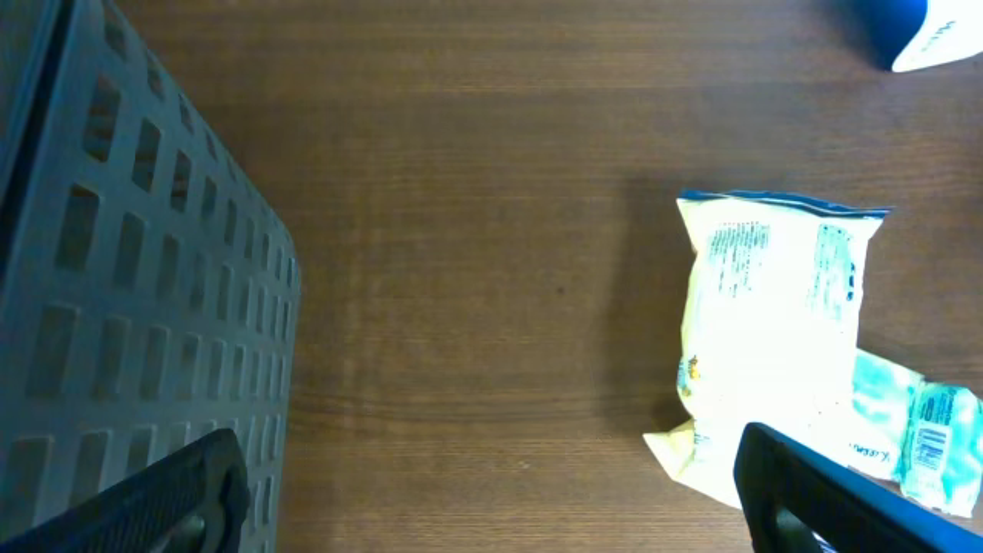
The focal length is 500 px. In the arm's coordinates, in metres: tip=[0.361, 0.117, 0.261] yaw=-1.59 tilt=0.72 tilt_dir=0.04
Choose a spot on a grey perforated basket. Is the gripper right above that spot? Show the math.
Grey perforated basket: at (151, 275)
Going straight down, the gripper lands at: (509, 425)
Error right in the image ~ -0.130 m
Error up in the image ~ 0.056 m
Image right, in the arm's axes = (cos(yaw), sin(yaw)) = (cos(-1.59), sin(-1.59)) = (-0.019, -1.000)
Image up, in the arm's axes = (-sin(yaw), cos(yaw)) = (1.000, -0.019)
Move = error right * image right + error up * image up = -0.130 * (-0.019, -1.000) + 0.056 * (1.000, -0.019) = (0.058, 0.129) m
Goal = tip + move = (0.361, 0.117) + (0.058, 0.129) = (0.419, 0.246) m
Distance to move = sqrt(0.058**2 + 0.129**2) = 0.141 m
Lined up (within 0.02 m)? 0.141 >= 0.02, so no
